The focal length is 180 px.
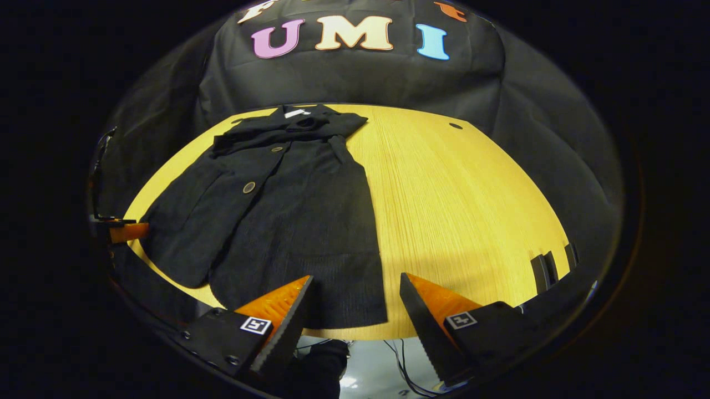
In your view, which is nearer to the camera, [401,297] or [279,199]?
[401,297]

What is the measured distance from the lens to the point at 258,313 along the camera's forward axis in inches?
3.27

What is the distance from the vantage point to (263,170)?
247 mm

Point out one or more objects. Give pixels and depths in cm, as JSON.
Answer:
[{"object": "table", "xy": [461, 205], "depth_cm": 22.4}]

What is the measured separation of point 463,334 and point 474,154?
0.45 meters

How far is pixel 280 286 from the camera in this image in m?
0.14

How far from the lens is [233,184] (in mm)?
220

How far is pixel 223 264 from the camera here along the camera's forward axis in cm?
14.7

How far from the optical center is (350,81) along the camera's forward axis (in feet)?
2.16

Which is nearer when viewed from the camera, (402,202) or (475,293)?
(475,293)

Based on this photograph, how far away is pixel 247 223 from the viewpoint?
0.18 meters

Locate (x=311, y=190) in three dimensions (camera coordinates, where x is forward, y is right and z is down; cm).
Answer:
(22.7, -5.1, -3.9)

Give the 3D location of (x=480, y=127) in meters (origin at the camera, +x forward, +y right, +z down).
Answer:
(0.743, 0.752, -0.589)

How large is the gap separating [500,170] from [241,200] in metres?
0.51

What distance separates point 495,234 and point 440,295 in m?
0.16

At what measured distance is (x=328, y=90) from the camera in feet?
2.32

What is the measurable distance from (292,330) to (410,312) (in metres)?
0.09

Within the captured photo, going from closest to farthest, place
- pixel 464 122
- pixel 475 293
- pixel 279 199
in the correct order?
pixel 475 293 < pixel 279 199 < pixel 464 122
